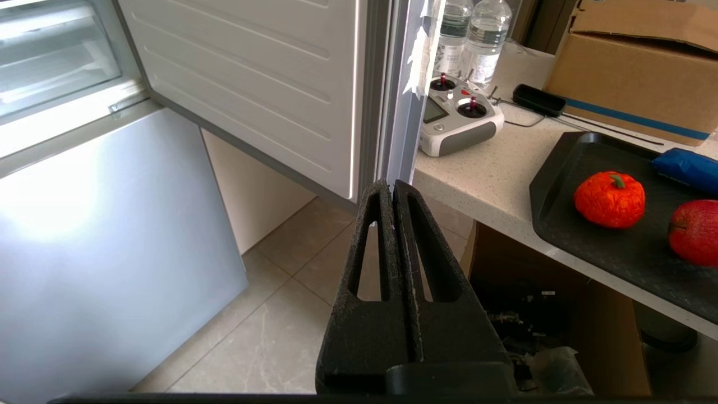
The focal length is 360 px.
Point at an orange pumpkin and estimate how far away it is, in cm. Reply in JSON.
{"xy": [610, 199], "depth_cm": 44.8}
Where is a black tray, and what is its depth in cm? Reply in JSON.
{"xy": [566, 185], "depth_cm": 53.5}
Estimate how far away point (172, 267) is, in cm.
96.7
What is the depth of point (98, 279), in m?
0.804
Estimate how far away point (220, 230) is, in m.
1.051
